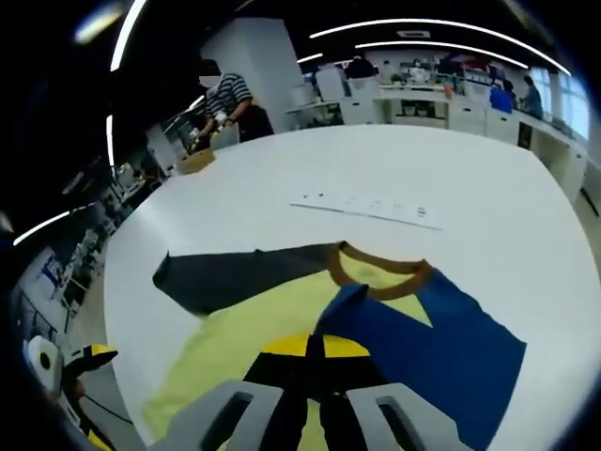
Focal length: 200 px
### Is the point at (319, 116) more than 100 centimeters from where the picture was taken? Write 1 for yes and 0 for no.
1

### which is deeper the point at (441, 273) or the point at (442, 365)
point at (441, 273)

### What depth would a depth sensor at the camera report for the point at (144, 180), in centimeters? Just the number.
303.3

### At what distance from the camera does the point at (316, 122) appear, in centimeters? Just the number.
263.1

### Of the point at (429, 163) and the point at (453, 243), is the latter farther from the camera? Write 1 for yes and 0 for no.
0

